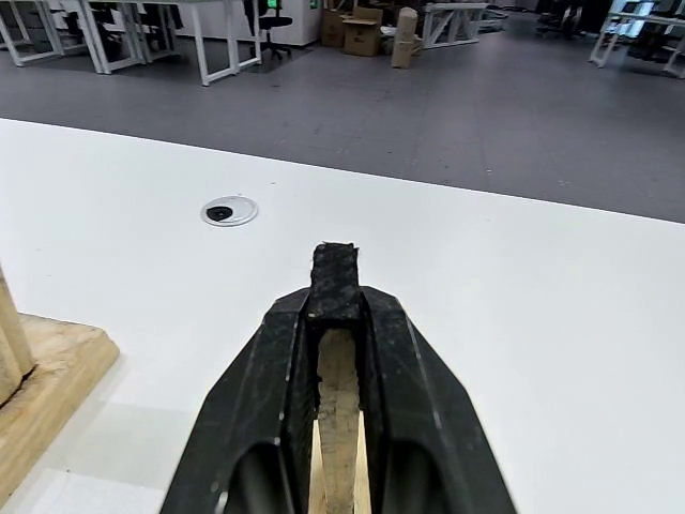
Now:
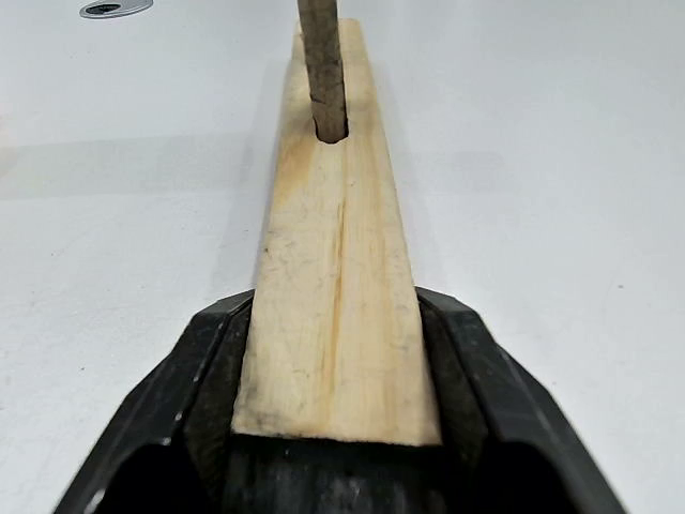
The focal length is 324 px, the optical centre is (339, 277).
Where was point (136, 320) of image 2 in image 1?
out of view
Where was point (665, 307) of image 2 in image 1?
out of view
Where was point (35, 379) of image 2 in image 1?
out of view
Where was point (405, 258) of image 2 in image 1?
out of view
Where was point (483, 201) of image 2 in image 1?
out of view
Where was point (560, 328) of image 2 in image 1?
out of view
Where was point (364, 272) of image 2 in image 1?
out of view
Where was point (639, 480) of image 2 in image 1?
out of view
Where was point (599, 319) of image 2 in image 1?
out of view
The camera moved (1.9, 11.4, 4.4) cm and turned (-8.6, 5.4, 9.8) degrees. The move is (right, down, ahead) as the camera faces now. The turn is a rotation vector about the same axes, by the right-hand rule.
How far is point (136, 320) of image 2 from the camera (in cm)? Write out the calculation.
In image 1: out of view, so can't triangulate
Depth: about 9.8 cm
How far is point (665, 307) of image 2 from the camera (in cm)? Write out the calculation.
In image 1: out of view, so can't triangulate
Depth: about 10.1 cm
